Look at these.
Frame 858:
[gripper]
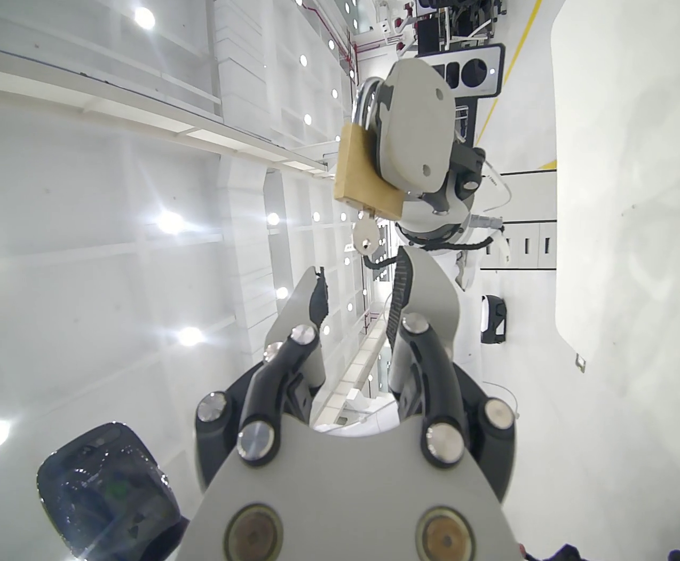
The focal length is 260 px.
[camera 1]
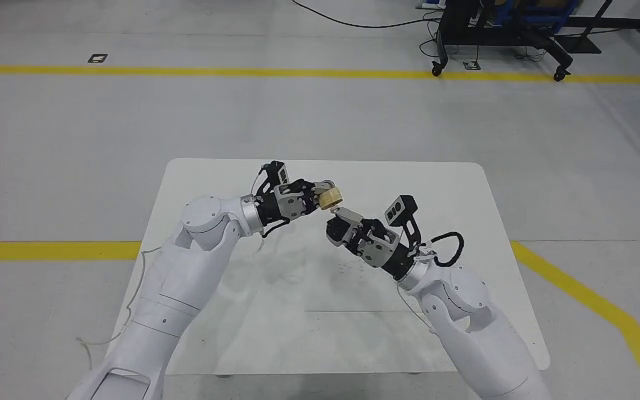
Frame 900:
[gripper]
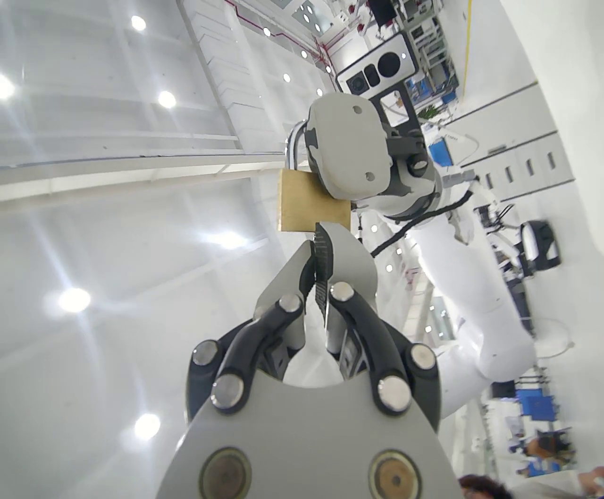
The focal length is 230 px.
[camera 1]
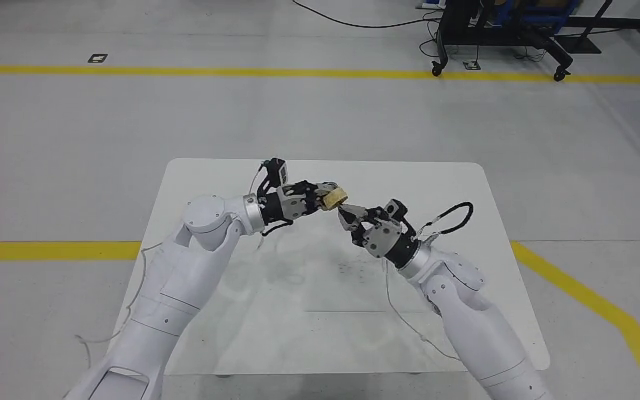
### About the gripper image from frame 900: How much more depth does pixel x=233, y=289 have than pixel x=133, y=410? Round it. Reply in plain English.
Pixel x=233, y=289 sits deeper in the scene than pixel x=133, y=410, by 1.0 m.

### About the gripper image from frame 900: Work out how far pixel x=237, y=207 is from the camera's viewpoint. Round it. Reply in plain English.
The scene depth at pixel x=237, y=207 is 3.6 m.

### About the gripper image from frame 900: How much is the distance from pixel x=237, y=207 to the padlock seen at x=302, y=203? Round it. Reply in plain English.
Measured point to point, pixel x=237, y=207 and the padlock seen at x=302, y=203 are 3.6 m apart.

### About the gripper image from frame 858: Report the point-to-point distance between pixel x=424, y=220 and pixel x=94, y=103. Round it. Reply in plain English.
The real-world distance between pixel x=424, y=220 and pixel x=94, y=103 is approximately 3.1 m.

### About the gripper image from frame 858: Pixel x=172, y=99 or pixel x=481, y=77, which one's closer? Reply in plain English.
In the comparison between pixel x=481, y=77 and pixel x=172, y=99, the closer to the camera is pixel x=481, y=77.

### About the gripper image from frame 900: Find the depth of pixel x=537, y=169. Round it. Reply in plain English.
Seen from the camera, pixel x=537, y=169 lies at a depth of 1.4 m.

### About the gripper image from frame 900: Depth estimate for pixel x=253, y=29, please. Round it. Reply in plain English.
By my estimate, pixel x=253, y=29 is 4.4 m from the camera.

